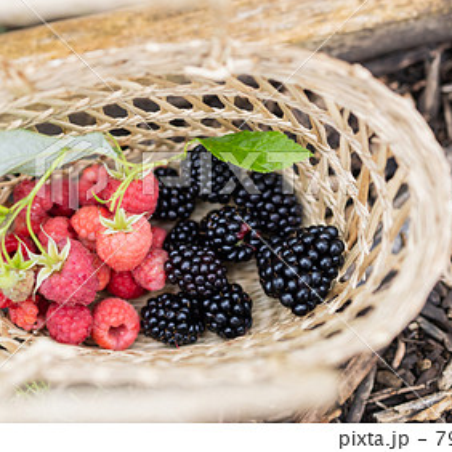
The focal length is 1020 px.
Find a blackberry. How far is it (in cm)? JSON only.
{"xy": [300, 266], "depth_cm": 37.7}
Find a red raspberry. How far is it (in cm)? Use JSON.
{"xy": [72, 278], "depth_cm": 37.4}
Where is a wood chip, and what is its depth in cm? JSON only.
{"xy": [428, 404], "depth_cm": 41.0}
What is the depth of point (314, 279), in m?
0.373
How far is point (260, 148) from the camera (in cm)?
37.4
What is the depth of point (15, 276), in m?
0.363
